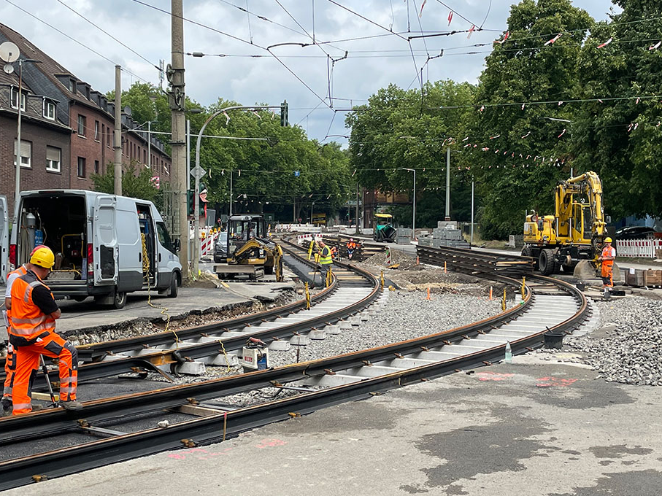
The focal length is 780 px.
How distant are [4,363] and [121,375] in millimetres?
1622

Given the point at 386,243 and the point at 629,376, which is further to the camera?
the point at 386,243

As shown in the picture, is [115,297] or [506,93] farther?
[506,93]

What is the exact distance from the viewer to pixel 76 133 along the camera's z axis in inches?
1895

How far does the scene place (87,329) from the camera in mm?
14160

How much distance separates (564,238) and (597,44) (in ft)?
45.0

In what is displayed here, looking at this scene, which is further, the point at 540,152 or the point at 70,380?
the point at 540,152

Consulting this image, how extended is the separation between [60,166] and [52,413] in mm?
41218

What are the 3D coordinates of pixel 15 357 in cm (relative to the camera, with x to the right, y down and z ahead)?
(-317, 111, 791)

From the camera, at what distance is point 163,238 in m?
20.1

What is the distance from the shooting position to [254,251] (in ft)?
95.4

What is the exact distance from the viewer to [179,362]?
10.8 meters

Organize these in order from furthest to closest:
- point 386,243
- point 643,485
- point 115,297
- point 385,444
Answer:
point 386,243 → point 115,297 → point 385,444 → point 643,485

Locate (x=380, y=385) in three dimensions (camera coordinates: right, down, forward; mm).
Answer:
(588, 1630, 9278)

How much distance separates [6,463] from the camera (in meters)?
5.80

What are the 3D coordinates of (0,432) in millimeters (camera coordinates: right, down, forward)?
(-2989, 1673, 7100)

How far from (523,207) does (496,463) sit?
1685 inches

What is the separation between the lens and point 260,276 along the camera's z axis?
28.1m

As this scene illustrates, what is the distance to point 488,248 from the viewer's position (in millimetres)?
61051

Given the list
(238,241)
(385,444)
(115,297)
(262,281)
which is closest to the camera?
(385,444)

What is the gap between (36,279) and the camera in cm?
793

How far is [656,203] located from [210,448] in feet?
132

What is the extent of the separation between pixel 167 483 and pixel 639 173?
37838 mm
